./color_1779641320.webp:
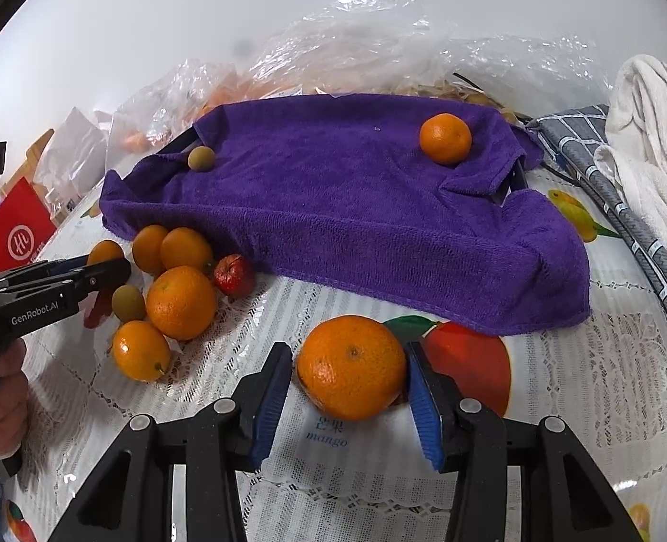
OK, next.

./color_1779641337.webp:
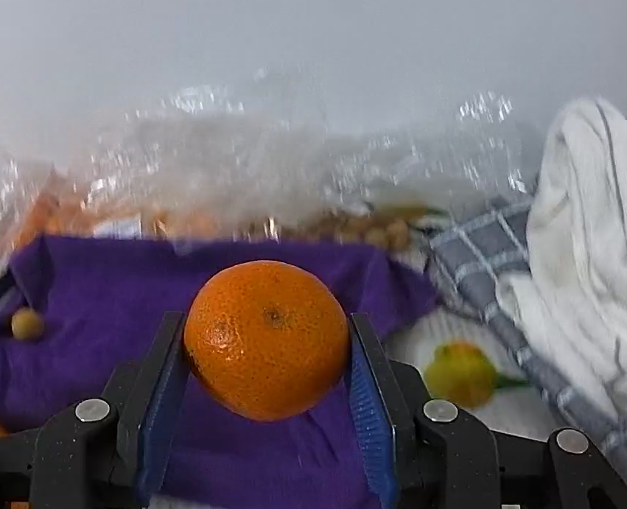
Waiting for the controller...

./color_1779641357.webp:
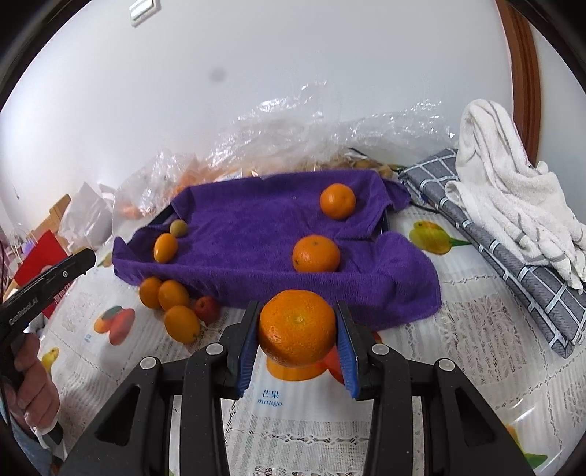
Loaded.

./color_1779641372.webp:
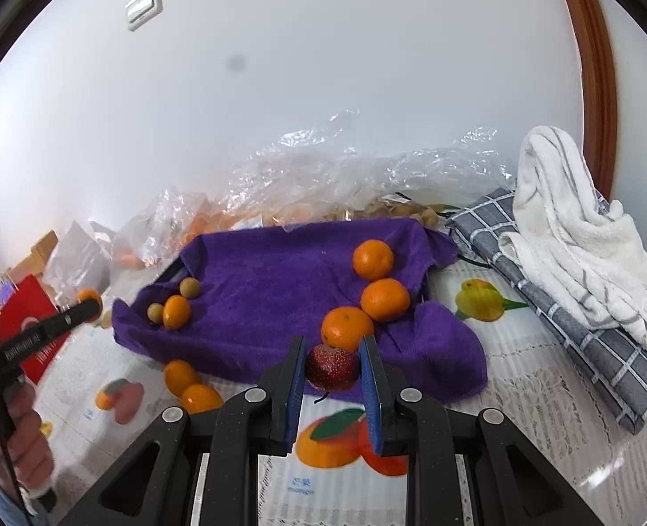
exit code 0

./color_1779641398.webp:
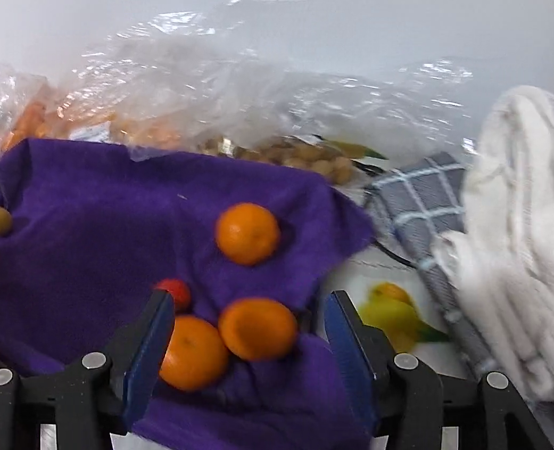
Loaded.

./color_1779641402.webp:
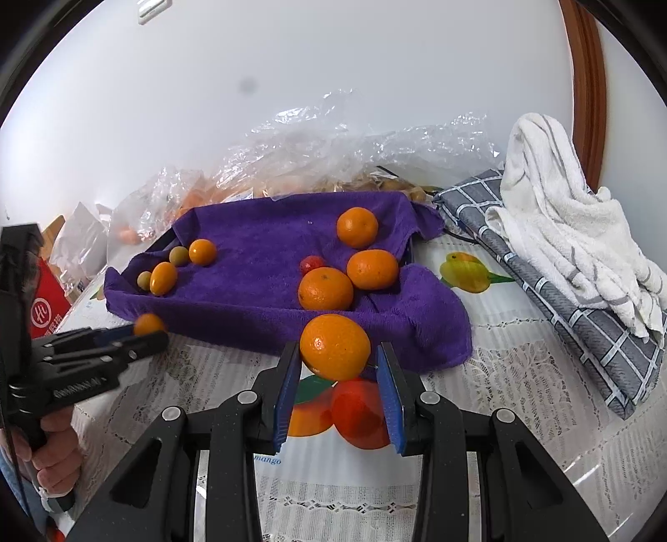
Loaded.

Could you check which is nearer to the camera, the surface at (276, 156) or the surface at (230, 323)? the surface at (230, 323)
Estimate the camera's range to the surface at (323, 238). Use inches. 11.2 in
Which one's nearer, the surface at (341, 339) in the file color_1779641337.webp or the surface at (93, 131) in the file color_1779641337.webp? the surface at (341, 339) in the file color_1779641337.webp
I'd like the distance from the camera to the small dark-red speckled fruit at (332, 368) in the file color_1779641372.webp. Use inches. 4.2 in
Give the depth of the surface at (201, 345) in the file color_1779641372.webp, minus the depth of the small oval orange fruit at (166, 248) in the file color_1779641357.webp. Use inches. -1.8 in
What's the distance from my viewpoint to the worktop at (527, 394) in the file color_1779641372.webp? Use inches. 5.5 in
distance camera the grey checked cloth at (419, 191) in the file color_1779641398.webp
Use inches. 10.2 in
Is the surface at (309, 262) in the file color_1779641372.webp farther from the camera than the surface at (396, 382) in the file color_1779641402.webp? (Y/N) Y
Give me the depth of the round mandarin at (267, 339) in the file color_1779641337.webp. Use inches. 4.0 in
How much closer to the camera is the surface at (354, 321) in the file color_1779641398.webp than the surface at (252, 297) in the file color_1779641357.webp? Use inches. 3.4 in
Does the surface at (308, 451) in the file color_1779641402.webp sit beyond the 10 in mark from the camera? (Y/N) N
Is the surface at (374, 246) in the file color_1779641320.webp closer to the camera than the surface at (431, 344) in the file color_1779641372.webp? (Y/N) Y
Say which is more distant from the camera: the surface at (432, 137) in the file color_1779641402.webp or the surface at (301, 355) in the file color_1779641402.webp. the surface at (432, 137) in the file color_1779641402.webp
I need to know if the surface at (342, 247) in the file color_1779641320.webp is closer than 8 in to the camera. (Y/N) Y
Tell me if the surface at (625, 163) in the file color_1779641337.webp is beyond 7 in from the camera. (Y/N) Y
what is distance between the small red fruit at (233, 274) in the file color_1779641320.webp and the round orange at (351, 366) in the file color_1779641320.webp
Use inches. 3.3 in
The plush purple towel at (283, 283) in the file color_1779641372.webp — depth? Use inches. 12.2 in
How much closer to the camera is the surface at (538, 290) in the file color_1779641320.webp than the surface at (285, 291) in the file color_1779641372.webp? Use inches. 7.3 in
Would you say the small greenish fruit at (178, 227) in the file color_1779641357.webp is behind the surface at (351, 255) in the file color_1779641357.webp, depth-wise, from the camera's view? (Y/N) Y
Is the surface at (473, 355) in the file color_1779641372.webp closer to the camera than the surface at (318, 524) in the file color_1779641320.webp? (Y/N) N
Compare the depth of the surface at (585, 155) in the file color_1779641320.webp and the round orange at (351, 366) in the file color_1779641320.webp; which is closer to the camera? the round orange at (351, 366) in the file color_1779641320.webp
